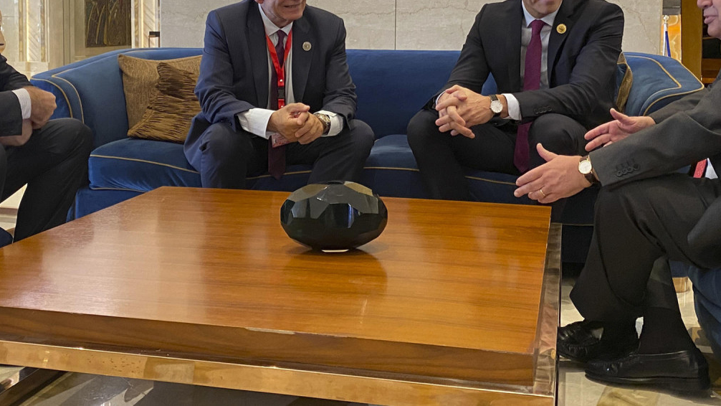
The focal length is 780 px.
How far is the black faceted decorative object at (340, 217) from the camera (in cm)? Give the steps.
Endpoints: (280, 216), (387, 216)
True size ≈ 21.1 cm
Apparent size = 387 - 280 = 107 px
Depth = focal length * true size / apparent size = 780 * 21.1 / 107 = 153.8 cm
